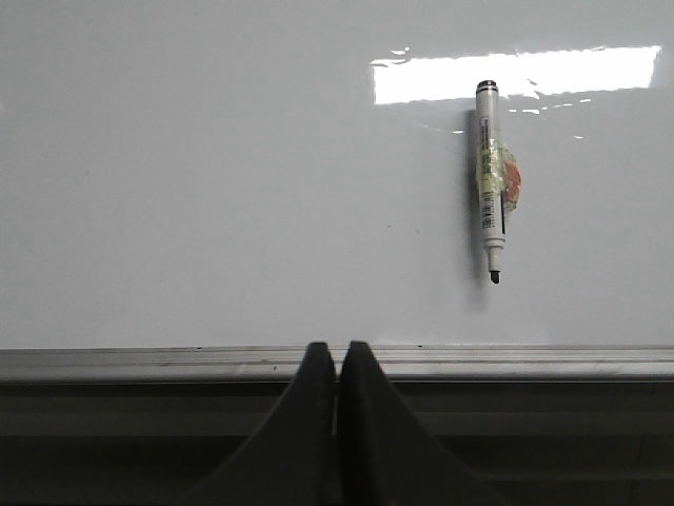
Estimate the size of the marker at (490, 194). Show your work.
Physical size ~ 13.3 cm
Edges: (488, 80), (492, 280)
Apparent size = sqrt((492 - 488)**2 + (280 - 80)**2) = 200 px
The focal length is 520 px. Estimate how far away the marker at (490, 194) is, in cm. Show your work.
Depth = focal length * physical size / apparent size = 520 * 13.3 / 200 = 34.6 cm
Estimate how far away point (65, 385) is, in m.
0.322
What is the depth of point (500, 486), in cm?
39.4
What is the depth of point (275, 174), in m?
0.352
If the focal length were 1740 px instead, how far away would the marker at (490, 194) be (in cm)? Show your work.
Depth = focal length * physical size / apparent size = 1740 * 13.3 / 200 = 115.7 cm
